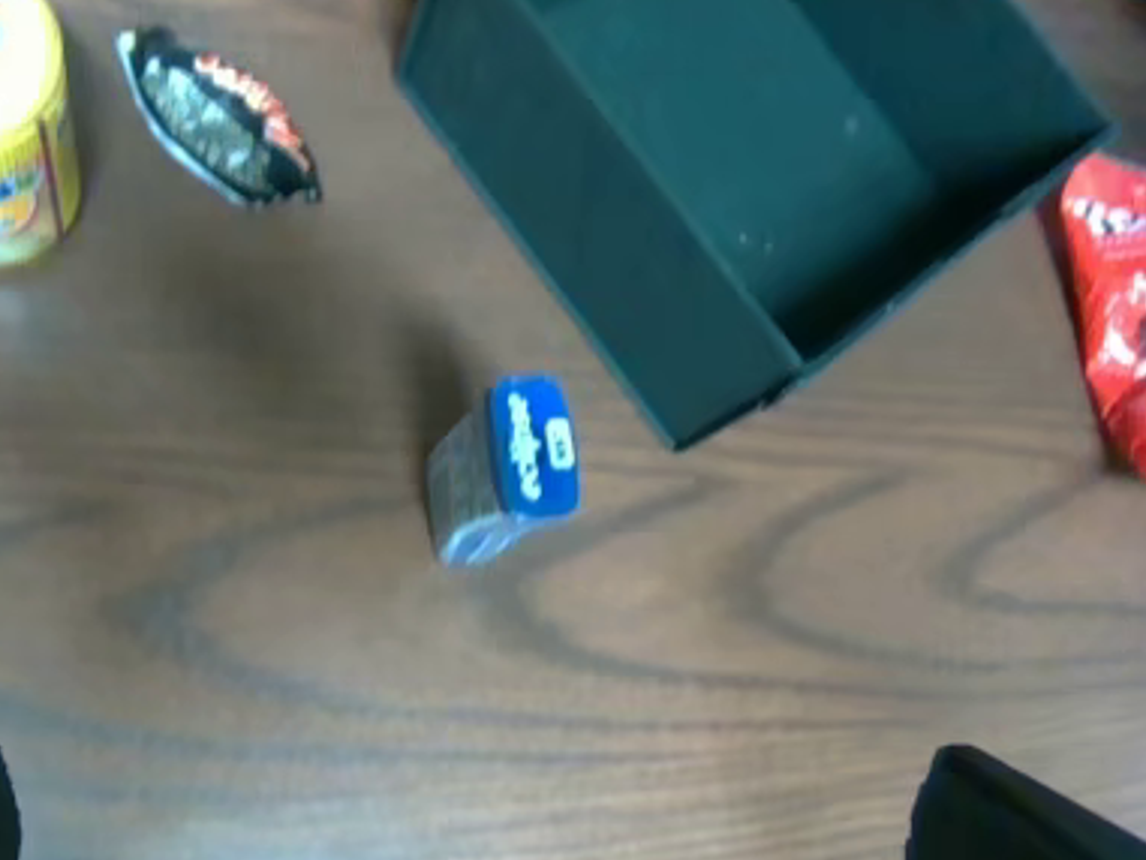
width of the black snack packet @ (224, 130) in scene ... 3.9 centimetres
the black snack packet @ (224, 130) depth value ... 33.2 centimetres
approx. length of the black snack packet @ (224, 130) ... 7.9 centimetres
